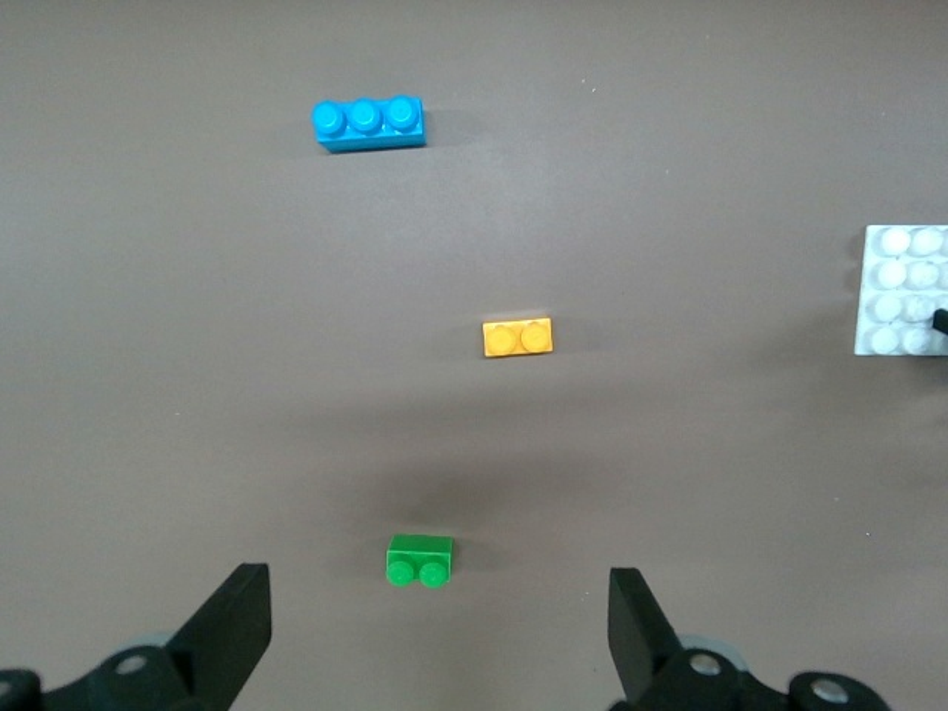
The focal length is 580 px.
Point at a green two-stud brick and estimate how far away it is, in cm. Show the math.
Pixel: (418, 562)
Opposite edges: (385, 559), (452, 562)
Apparent size = √((452 − 385)² + (562 − 559)²) = 67 px
True size ≈ 6.5 cm
Distance = focal length × true size ÷ apparent size = 580 × 6.5 ÷ 67 = 56.3 cm
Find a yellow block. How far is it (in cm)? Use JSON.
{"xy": [517, 339], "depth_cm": 52.8}
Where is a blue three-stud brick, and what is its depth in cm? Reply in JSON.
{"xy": [368, 122], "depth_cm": 48.6}
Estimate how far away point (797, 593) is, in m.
0.61
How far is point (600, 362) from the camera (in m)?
0.57
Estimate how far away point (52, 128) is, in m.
0.54
